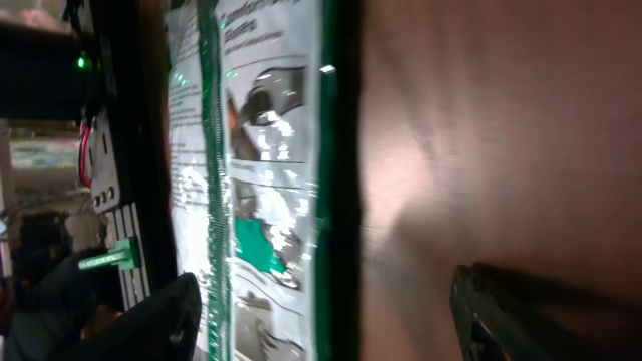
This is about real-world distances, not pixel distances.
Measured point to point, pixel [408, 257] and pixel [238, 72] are 96 millimeters apart.
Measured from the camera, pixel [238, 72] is 131 millimeters away.
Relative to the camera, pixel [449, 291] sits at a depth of 98 millimeters.
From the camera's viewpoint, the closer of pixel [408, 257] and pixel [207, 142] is pixel [408, 257].
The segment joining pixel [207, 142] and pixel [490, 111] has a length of 123 millimeters.
